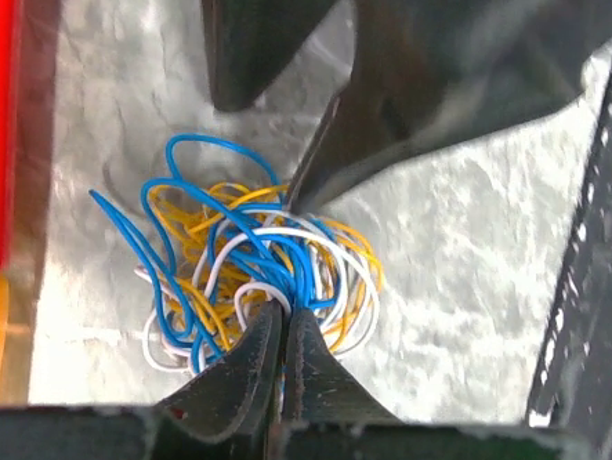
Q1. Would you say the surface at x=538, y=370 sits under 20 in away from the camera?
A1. Yes

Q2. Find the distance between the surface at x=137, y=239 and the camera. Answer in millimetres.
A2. 171 mm

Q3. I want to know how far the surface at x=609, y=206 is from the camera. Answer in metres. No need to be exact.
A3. 0.22 m

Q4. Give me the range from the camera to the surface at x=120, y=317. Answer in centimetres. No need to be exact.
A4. 18 cm

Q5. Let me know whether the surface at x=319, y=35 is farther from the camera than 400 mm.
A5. No

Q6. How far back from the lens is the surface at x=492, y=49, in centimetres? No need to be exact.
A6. 7 cm

